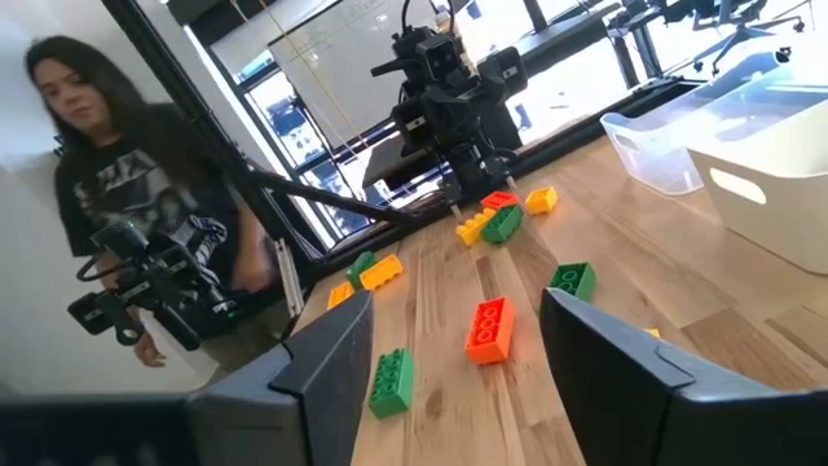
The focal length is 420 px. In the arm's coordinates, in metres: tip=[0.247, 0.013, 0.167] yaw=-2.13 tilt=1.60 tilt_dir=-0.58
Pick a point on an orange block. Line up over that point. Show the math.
Orange block: at (487, 342)
Spot straight below the gripper: below the image
Gap right in the image ≈ -0.033 m
Gap up in the image ≈ 0.217 m
Image right, in the arm's axes = (cos(yaw), sin(yaw)) = (cos(-2.13), sin(-2.13)) = (-0.531, -0.848)
Image up, in the arm's axes = (-sin(yaw), cos(yaw)) = (0.848, -0.531)
Move = gap right * image right + gap up * image up = -0.033 * (-0.531, -0.848) + 0.217 * (0.848, -0.531) = (0.202, -0.087) m
Target = tip + move = (0.247, 0.013) + (0.202, -0.087) = (0.449, -0.074) m
Distance to move = sqrt(0.202^2 + (-0.087)^2) = 0.220 m
Lined up before the move (within 0.02 m)? 0.220 >= 0.02, so no
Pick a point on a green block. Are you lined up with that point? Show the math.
Green block: at (390, 401)
Spot straight below the gripper: below the image
Gap right in the image ≈ -0.133 m
Gap up in the image ≈ 0.207 m
Image right, in the arm's axes = (cos(yaw), sin(yaw)) = (cos(-2.13), sin(-2.13)) = (-0.531, -0.848)
Image up, in the arm's axes = (-sin(yaw), cos(yaw)) = (0.848, -0.531)
Move = gap right * image right + gap up * image up = -0.133 * (-0.531, -0.848) + 0.207 * (0.848, -0.531) = (0.246, 0.003) m
Target = tip + move = (0.247, 0.013) + (0.246, 0.003) = (0.493, 0.016) m
Distance to move = sqrt(0.246^2 + 0.003^2) = 0.246 m
Lined up (within 0.02 m)? 0.246 >= 0.02, so no
